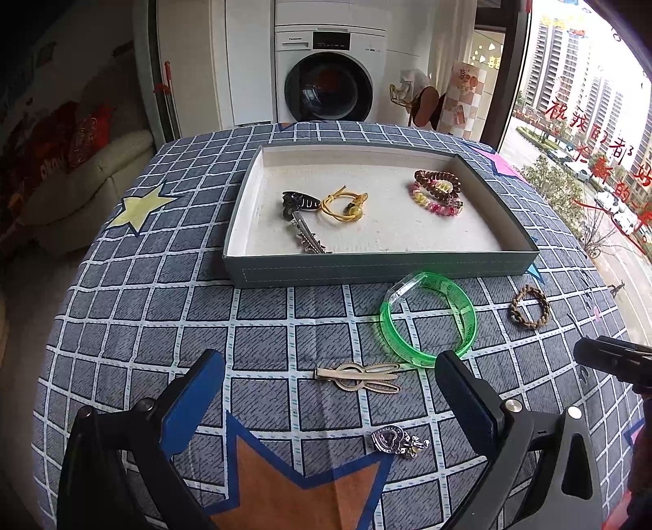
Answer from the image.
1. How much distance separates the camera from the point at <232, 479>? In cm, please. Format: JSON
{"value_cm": 10.5}
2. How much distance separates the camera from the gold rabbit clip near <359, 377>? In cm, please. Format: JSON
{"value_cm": 14.9}
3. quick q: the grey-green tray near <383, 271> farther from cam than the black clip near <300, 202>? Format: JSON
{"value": false}
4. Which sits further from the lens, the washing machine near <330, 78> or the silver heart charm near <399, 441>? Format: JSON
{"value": "washing machine"}
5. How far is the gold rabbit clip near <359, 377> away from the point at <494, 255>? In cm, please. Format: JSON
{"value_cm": 15.1}
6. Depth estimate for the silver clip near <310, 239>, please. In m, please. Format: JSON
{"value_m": 0.213}
